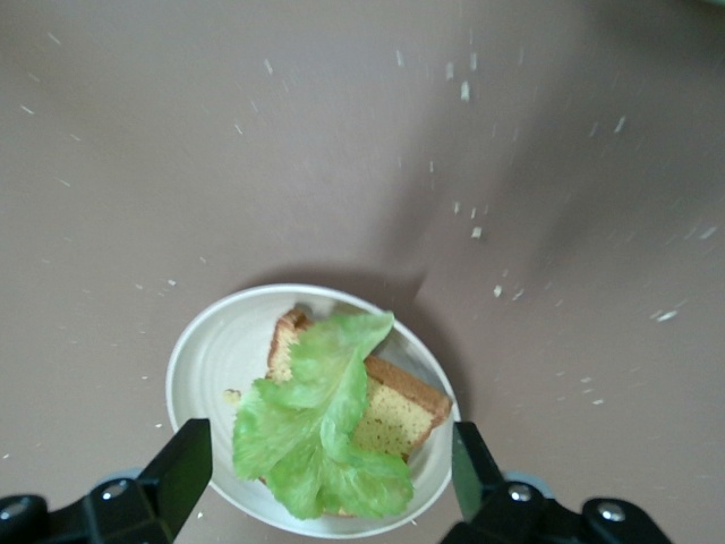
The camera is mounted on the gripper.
Question: The bottom slice near <398, 407>: left or right of the hand?
Answer: right

Question: Can you see if the lettuce leaf near <317, 425> is left of the fingertips?
Answer: yep

Question: gripper pushed 3 cm where it points... still short of the lettuce leaf near <317, 425>?
Answer: yep

Question: For alignment with the beige plate near <216, 364>, would you move the gripper left or right?
Answer: left

Question: Would the gripper still be short of the beige plate near <216, 364> after advancing 30 cm in the direction it points?
Answer: nope

